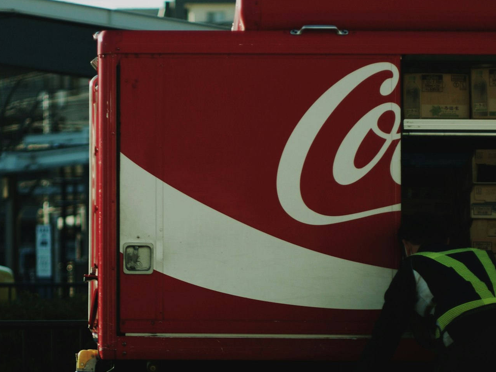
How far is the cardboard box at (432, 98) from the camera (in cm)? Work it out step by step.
Endpoints: (403, 95), (469, 95)
True span ≈ 37.4 cm
Apparent span = 469 − 403 = 66 px
Focal length ≈ 1150 px
Depth = focal length × true span ÷ apparent span = 1150 × 37.4 ÷ 66 = 651.7 cm
